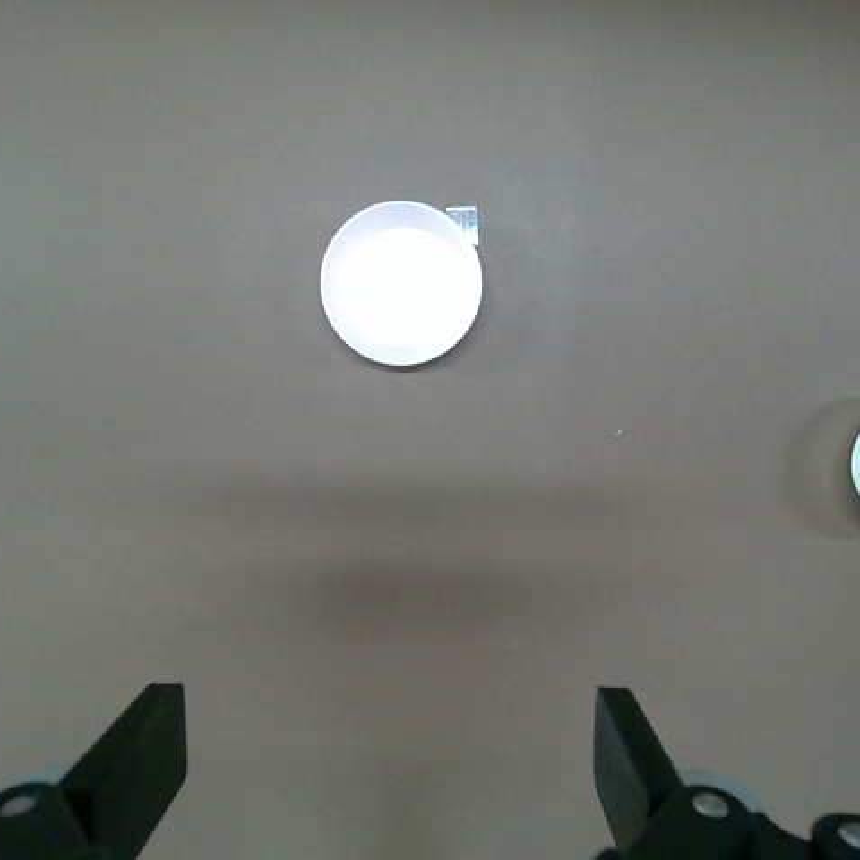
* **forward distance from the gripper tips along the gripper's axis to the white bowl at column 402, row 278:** 40 cm
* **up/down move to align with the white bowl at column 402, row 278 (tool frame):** up: 15 cm
